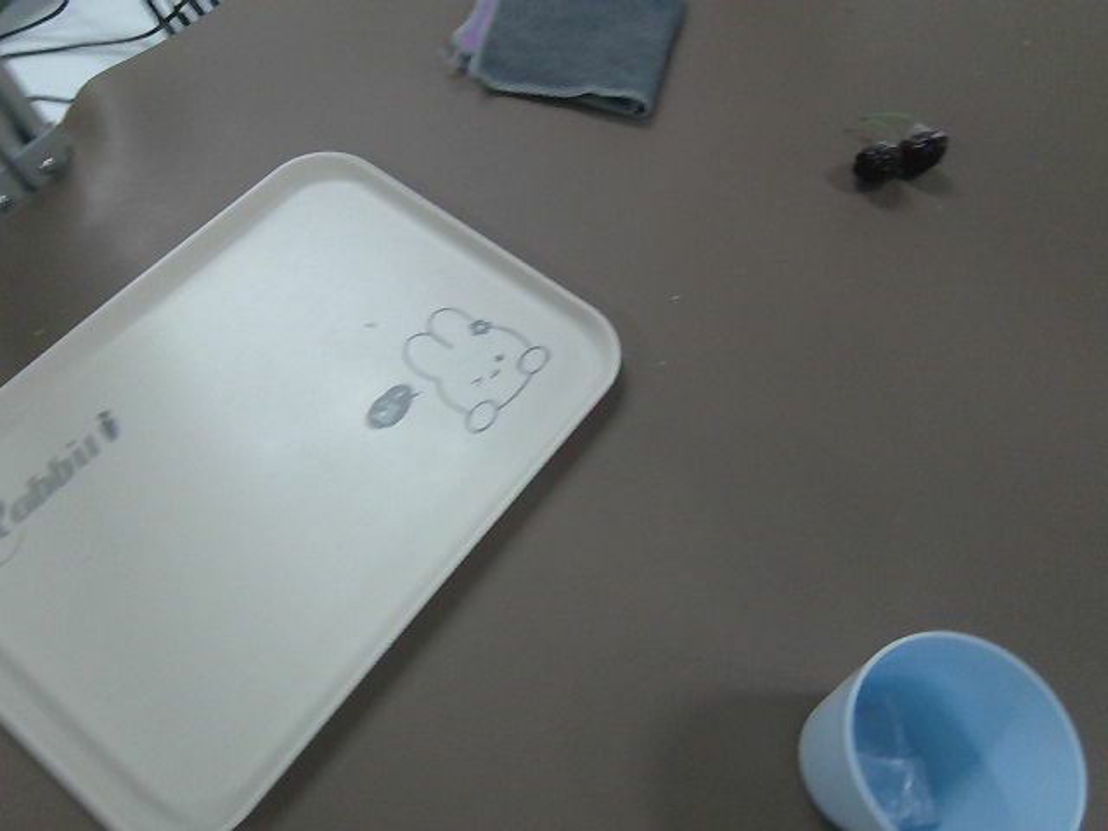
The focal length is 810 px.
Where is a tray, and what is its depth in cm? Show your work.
Position in the image: (255, 459)
Opposite edges: (13, 731), (449, 217)
Size in the image = √((449 − 13)² + (731 − 217)²) = 674 px
Real size ≈ 33.0 cm
Distance = focal length × real size / size in the image = 810 × 33.0 / 674 = 39.7 cm
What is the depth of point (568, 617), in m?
0.398
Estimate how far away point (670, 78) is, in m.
0.519
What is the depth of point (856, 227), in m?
0.497
